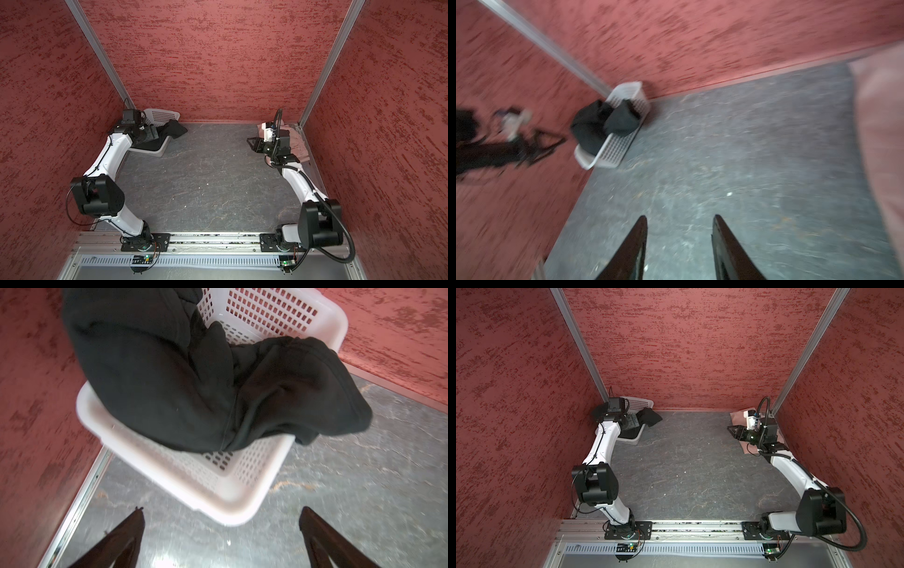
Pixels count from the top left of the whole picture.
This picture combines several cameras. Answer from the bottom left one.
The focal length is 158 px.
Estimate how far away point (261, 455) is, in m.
0.23
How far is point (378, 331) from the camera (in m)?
0.29
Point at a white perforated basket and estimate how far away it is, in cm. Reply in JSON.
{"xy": [244, 507], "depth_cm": 19.1}
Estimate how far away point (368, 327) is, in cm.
29.2
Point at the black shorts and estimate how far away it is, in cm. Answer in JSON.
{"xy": [170, 385], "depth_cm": 20.9}
